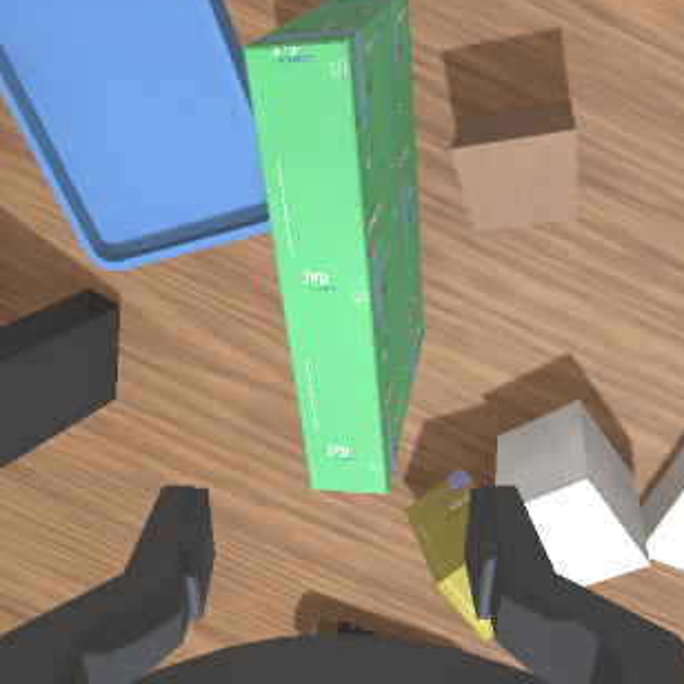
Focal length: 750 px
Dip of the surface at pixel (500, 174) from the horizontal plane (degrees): 42 degrees
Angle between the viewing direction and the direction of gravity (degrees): 33 degrees
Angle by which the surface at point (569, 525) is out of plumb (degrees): 90 degrees
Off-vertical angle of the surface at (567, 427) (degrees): 0 degrees
